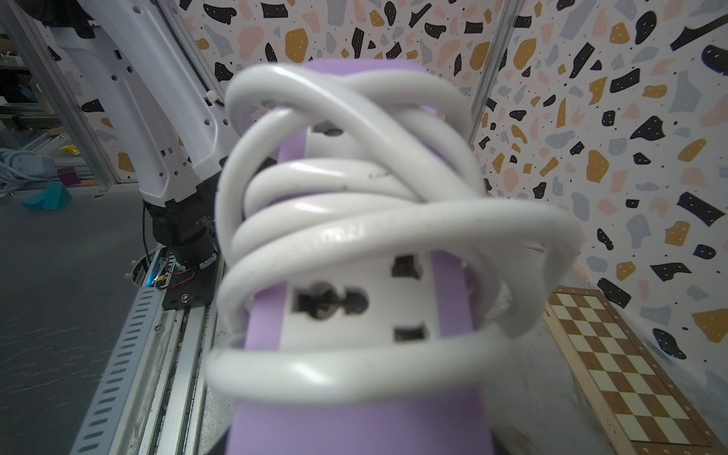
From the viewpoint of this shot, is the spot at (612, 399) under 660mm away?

Yes

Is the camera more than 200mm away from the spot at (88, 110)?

Yes

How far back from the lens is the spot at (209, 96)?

258mm

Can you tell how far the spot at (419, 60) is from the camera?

688mm

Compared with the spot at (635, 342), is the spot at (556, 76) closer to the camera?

No

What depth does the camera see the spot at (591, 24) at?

508mm

